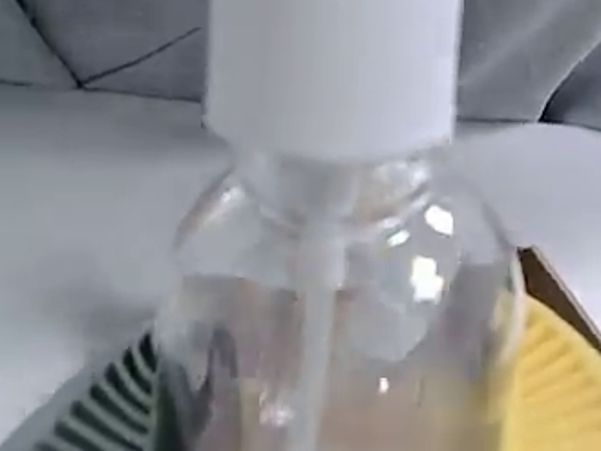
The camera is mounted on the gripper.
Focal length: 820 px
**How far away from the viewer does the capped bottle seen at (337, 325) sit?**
The depth is 11.6 centimeters.

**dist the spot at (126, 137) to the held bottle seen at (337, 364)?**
About 34.0 centimeters.

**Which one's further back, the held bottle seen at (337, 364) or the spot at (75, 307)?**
Probably the spot at (75, 307).

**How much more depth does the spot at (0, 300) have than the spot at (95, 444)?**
I'd say 22.0 centimeters.

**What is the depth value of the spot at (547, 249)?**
39.8 centimeters, roughly.

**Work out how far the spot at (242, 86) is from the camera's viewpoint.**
It's roughly 11.0 centimeters from the lens.

